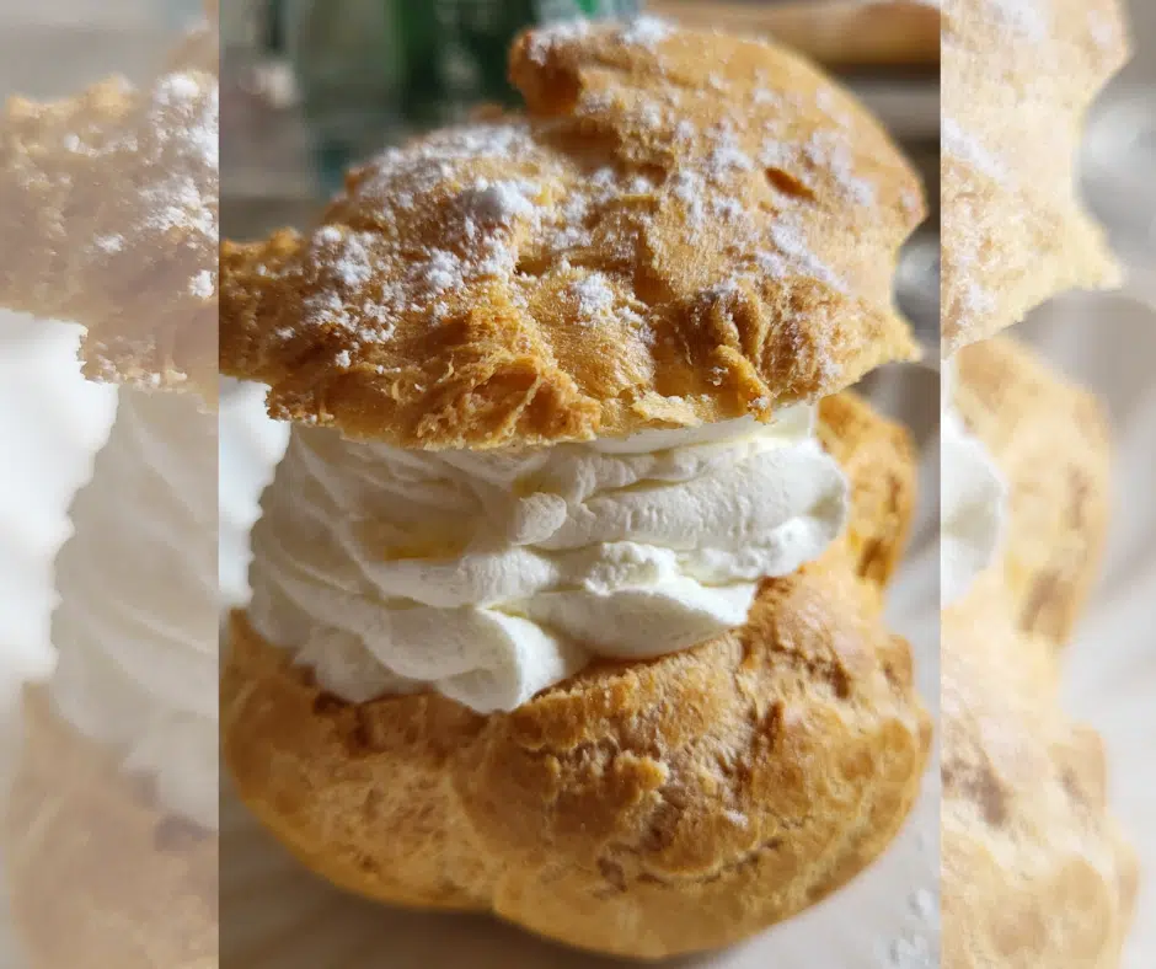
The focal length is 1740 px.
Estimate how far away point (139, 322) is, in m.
0.160
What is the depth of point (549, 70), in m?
0.213
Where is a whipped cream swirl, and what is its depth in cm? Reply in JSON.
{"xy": [530, 550], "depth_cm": 19.7}
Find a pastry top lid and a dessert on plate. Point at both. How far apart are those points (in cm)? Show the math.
Pastry top lid: pixel (589, 255), depth ≈ 18.8 cm
Dessert on plate: pixel (583, 506), depth ≈ 19.6 cm
Offset across the image ≈ 2.7 cm
Depth offset = 19.6 − 18.8 = 0.8 cm
Distance = √(offset across the image² + depth offset²) = √(2.7² + 0.8²) = 2.8 cm
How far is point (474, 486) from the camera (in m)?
0.198
